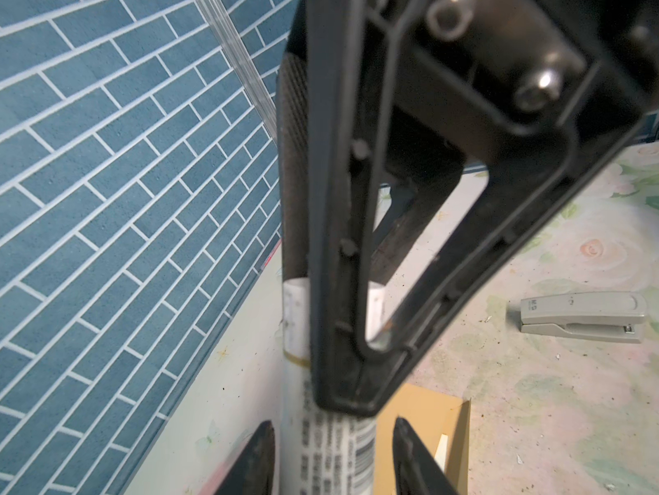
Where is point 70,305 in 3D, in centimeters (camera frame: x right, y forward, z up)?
(-39.2, 41.5, -8.3)

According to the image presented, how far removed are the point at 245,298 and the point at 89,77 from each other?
45.9 cm

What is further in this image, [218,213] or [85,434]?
[218,213]

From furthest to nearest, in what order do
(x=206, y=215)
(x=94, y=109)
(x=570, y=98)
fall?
(x=206, y=215) → (x=94, y=109) → (x=570, y=98)

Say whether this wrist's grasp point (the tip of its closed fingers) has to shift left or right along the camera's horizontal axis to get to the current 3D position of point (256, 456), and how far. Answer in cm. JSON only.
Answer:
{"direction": "left", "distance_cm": 1.9}

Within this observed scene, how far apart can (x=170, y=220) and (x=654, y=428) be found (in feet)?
2.287

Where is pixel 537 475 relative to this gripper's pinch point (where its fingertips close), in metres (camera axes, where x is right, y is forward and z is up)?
(0.194, 0.151, -0.139)

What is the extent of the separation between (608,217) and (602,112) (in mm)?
475

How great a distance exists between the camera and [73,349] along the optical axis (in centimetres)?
41.3

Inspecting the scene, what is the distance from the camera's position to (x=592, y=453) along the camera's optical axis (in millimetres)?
236

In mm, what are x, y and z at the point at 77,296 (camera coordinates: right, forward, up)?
(-387, 422, -71)

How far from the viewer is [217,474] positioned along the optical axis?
0.373 meters

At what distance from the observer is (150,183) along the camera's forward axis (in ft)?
1.685

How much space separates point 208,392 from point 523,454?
1.562 feet

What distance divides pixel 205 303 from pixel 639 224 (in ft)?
2.375

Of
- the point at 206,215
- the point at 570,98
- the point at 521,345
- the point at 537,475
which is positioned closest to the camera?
the point at 570,98

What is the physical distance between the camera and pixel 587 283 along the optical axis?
339 mm

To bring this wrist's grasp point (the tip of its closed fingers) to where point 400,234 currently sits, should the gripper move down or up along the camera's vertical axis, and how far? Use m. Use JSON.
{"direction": "up", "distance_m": 0.062}

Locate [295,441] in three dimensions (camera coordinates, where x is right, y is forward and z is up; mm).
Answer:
(-8, 60, -41)

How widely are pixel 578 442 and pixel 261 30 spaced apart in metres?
0.799

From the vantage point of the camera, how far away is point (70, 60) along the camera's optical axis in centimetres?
43.7

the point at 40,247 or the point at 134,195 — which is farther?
the point at 134,195

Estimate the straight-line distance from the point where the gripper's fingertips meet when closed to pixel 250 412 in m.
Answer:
0.401

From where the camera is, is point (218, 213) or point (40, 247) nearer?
point (40, 247)

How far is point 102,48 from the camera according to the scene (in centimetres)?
47.2

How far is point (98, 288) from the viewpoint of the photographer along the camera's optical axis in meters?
0.443

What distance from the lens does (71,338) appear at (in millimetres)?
412
